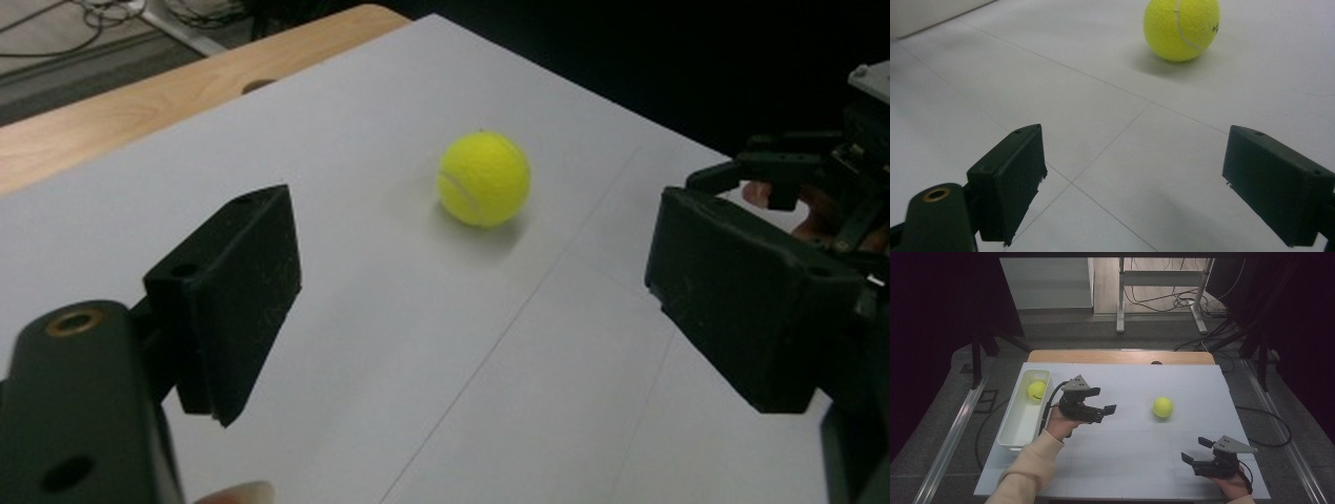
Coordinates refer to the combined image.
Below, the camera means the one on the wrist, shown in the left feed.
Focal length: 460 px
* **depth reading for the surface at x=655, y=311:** 12.6in
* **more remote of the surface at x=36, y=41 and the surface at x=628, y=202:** the surface at x=36, y=41
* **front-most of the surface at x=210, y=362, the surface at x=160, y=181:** the surface at x=210, y=362
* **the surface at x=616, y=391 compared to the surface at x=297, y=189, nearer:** the surface at x=616, y=391
